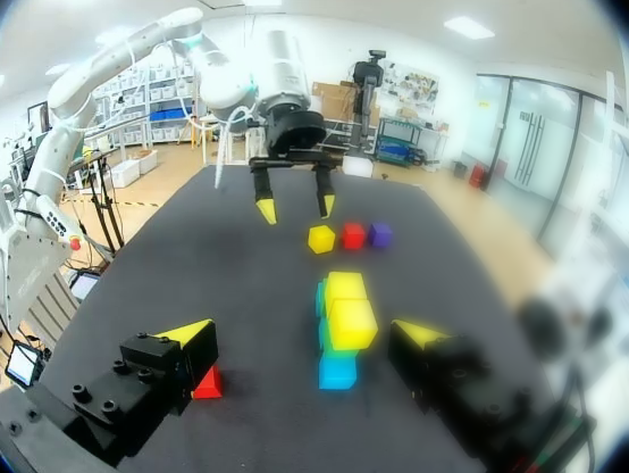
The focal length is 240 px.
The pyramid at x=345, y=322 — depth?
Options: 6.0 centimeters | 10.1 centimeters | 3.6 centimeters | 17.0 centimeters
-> 17.0 centimeters
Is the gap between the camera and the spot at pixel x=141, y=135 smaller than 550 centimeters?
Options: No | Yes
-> Yes
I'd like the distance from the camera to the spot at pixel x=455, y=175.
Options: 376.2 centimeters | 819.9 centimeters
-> 376.2 centimeters
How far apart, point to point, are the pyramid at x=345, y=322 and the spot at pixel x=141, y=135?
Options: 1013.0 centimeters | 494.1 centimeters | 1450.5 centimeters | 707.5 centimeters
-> 494.1 centimeters
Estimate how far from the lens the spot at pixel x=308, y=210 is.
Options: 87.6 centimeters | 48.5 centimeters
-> 48.5 centimeters
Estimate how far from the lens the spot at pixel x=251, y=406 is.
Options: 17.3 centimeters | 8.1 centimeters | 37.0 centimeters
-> 17.3 centimeters
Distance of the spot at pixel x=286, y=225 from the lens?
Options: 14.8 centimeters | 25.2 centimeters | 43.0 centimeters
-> 43.0 centimeters
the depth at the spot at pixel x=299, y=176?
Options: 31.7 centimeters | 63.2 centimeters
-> 63.2 centimeters
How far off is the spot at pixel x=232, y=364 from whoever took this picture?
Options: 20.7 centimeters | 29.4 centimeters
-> 20.7 centimeters
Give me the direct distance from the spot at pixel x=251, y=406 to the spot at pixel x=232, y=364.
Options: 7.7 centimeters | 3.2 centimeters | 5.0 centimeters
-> 5.0 centimeters
